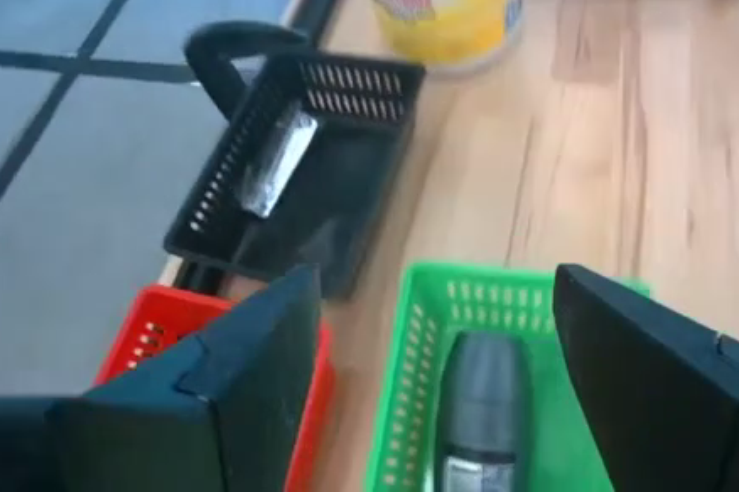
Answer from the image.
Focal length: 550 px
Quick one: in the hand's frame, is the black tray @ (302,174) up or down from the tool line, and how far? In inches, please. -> 2.4 inches down
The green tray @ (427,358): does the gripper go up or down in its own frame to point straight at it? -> down
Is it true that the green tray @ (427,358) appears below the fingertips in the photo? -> yes
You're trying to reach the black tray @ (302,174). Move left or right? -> left
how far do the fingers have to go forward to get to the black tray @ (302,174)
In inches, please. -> 10.2 inches
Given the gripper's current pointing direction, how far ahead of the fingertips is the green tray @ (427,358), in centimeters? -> 14.1 centimeters
